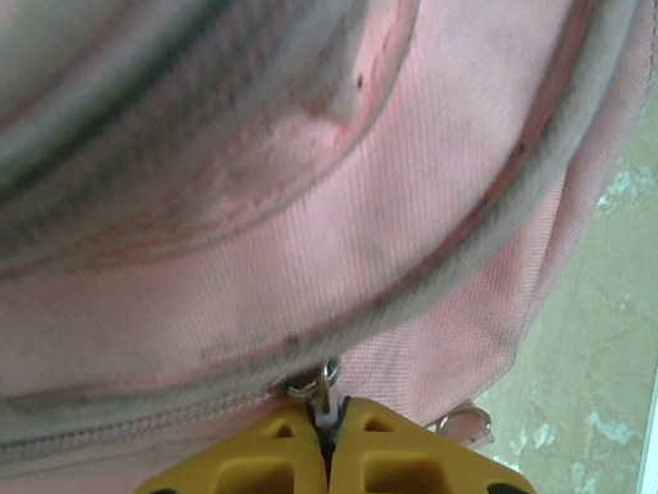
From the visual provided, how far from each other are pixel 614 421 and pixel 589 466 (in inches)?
0.81

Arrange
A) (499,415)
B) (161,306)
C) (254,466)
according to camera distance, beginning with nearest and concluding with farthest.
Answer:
(254,466), (161,306), (499,415)

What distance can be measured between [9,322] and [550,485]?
187mm

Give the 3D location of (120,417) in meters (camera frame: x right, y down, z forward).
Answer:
(-0.039, 0.032, 0.091)

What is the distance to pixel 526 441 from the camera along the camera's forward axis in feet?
0.61

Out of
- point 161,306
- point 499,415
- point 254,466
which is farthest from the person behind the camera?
point 499,415

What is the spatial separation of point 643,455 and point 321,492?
188 millimetres

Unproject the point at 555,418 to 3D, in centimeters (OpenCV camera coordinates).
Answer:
(8.7, 6.6, 18.9)

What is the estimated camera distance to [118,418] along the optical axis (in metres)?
0.09

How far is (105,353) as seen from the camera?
92 millimetres

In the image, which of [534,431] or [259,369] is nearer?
[259,369]

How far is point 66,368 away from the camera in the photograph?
0.299 ft

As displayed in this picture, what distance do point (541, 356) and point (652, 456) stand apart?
0.06 meters

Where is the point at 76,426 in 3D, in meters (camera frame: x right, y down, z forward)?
(-0.047, 0.033, 0.090)

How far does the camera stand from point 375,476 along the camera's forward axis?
0.07m

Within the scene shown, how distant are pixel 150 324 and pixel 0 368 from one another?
28mm

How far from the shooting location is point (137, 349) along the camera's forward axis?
92 mm

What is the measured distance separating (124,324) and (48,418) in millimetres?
22

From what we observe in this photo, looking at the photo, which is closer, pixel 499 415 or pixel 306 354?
pixel 306 354

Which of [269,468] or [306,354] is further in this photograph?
[306,354]

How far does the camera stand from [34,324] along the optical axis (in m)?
0.09

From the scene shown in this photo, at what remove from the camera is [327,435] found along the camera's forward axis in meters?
0.08

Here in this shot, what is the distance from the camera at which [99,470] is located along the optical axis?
0.10m
